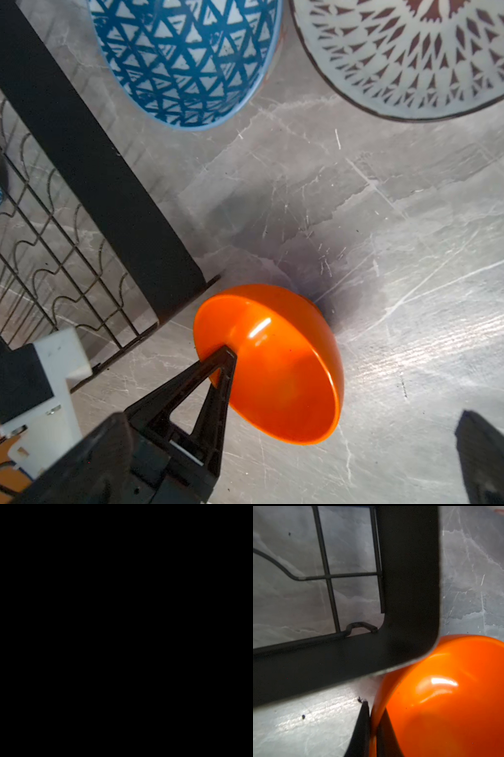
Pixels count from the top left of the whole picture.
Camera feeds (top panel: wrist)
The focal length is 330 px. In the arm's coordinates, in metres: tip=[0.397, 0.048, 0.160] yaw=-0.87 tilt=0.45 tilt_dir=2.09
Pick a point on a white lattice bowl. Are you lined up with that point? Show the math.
White lattice bowl: pixel (444, 31)
Spot straight below the gripper: (384, 242)
Offset right in the image: about 0.018 m
Offset up in the image: about 0.109 m
Image right, in the arm's axes = (cos(yaw), sin(yaw)) = (cos(-0.87), sin(-0.87)) = (0.645, -0.764)
Image up, in the arm's axes = (-sin(yaw), cos(yaw)) = (0.764, 0.645)
Move = offset right * image right + offset up * image up = 0.018 * (0.645, -0.764) + 0.109 * (0.764, 0.645) = (0.095, 0.057) m
New position = tip + move = (0.397, 0.048) + (0.095, 0.057) = (0.492, 0.105) m
Length of the move = sqrt(0.095^2 + 0.057^2) = 0.111 m
Lined up (within 0.02 m)? 0.111 >= 0.02, so no
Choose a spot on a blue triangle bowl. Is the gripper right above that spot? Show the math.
Blue triangle bowl: pixel (184, 41)
Spot straight below the gripper: (384, 242)
Offset right in the image: about -0.134 m
Offset up in the image: about 0.111 m
Image right, in the arm's axes = (cos(yaw), sin(yaw)) = (cos(-0.87), sin(-0.87)) = (0.645, -0.764)
Image up, in the arm's axes = (-sin(yaw), cos(yaw)) = (0.764, 0.645)
Move = offset right * image right + offset up * image up = -0.134 * (0.645, -0.764) + 0.111 * (0.764, 0.645) = (-0.002, 0.174) m
New position = tip + move = (0.397, 0.048) + (-0.002, 0.174) = (0.395, 0.222) m
Length of the move = sqrt((-0.002)^2 + 0.174^2) = 0.174 m
Lined up (within 0.02 m)? 0.174 >= 0.02, so no
